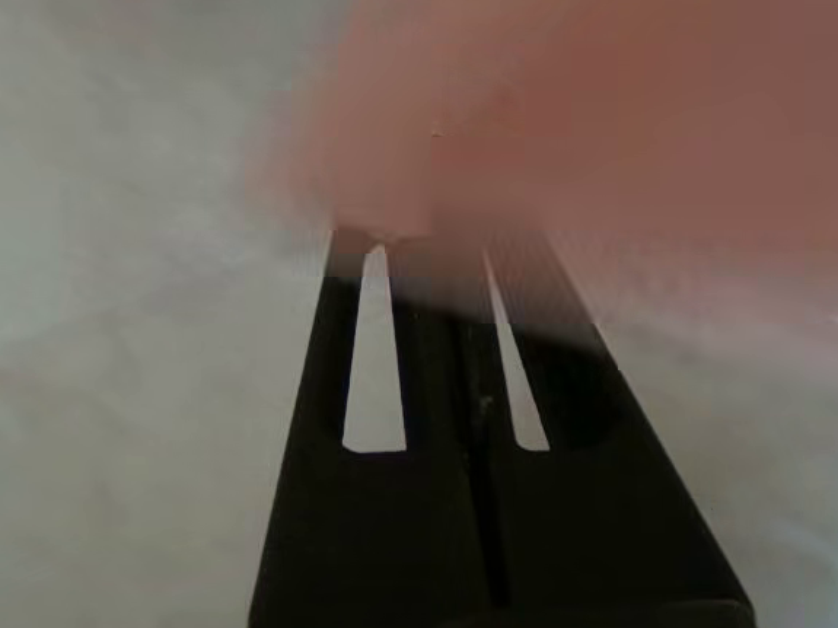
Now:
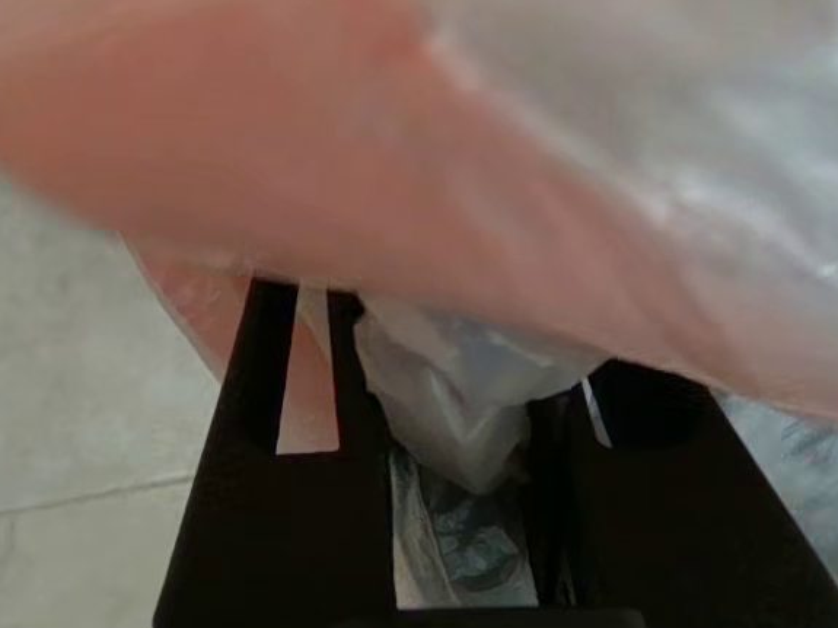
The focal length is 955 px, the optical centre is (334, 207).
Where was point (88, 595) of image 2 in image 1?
[206, 385]
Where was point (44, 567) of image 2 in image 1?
[156, 363]
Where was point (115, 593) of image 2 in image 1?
[233, 380]
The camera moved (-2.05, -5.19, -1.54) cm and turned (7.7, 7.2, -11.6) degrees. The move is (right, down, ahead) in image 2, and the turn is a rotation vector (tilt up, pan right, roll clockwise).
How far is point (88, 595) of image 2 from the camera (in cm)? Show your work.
In image 1: (206, 385)
Lens distortion: small
With the camera's turn undone = (206, 385) rotated by (-7.7, -7.2, 11.6) degrees = (26, 484)
Parallax in y = 484 - 595 = -111 px
Pixels from centre = 484 - 207 = 277 px
Depth = (focal length × move down - pixels from centre × move ahead) / parallax = (955 × (-5.19) - 277 × (-1.54)) / (-111) = (-4956.45 - (-426.58)) / (-111) = -4529.87 / (-111) = 40.8 cm
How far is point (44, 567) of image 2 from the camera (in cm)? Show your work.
In image 1: (156, 363)
Lens distortion: small
With the camera's turn undone = (156, 363) rotated by (-7.7, -7.2, 11.6) degrees = (-22, 451)
Parallax in y = 451 - 567 = -116 px
Pixels from centre = 451 - 207 = 244 px
Depth = (focal length × move down - pixels from centre × move ahead) / parallax = (955 × (-5.19) - 244 × (-1.54)) / (-116) = (-4956.45 - (-375.76)) / (-116) = -4580.69 / (-116) = 39.5 cm
